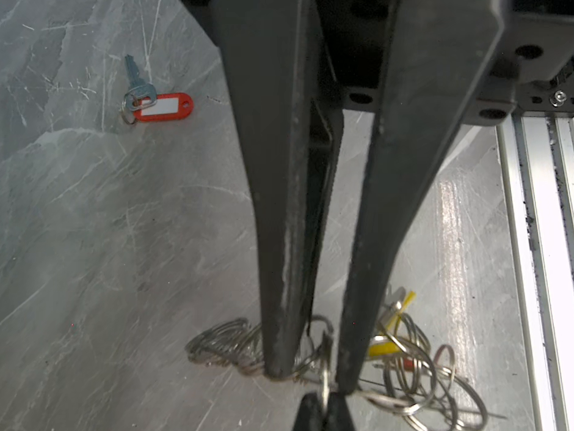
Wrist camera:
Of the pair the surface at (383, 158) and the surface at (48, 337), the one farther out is the surface at (48, 337).
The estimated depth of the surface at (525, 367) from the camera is 28.7 cm.
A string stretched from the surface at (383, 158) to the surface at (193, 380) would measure 26.2 cm.
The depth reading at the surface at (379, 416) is 28.6 cm.
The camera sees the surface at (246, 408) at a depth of 29.2 cm.
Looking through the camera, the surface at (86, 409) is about 29.8 cm away.
